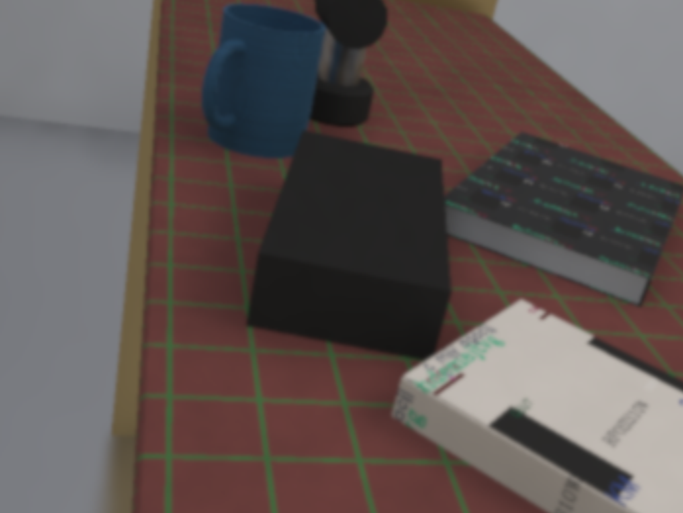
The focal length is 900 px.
Question: Let me know the depth of the book at (568, 214).
(A) 18.4 cm
(B) 34.7 cm
(C) 65.6 cm
(D) 123.9 cm
Answer: (C) 65.6 cm

Question: What is the direct line distance between the mug at (261, 79) and the book at (568, 214)?
(A) 53.7 cm
(B) 25.0 cm
Answer: (B) 25.0 cm

Question: What's the 3D distance the box at (357, 249) to the point at (276, 104)?
(A) 82.4 cm
(B) 54.1 cm
(C) 35.6 cm
(D) 23.4 cm
Answer: (D) 23.4 cm

Question: Is the camera more than 34 cm away from the box at (357, 249)?
(A) Yes
(B) No
Answer: (A) Yes

Question: Quick one: the mug at (261, 79) nearer the lens than the point at (280, 398)?
(A) No
(B) Yes
Answer: (A) No

Question: I'm trying to tell which is farther from the camera, the point at (276, 104) or the point at (572, 378).
(A) the point at (276, 104)
(B) the point at (572, 378)
Answer: (A) the point at (276, 104)

Question: Of the point at (500, 472) and the point at (318, 165), which lies nearer to the camera?
(A) the point at (318, 165)
(B) the point at (500, 472)
Answer: (B) the point at (500, 472)

Question: How far does the camera sit from the point at (627, 484)?
(A) 174.1 cm
(B) 81.6 cm
(C) 38.3 cm
(D) 17.9 cm
Answer: (C) 38.3 cm

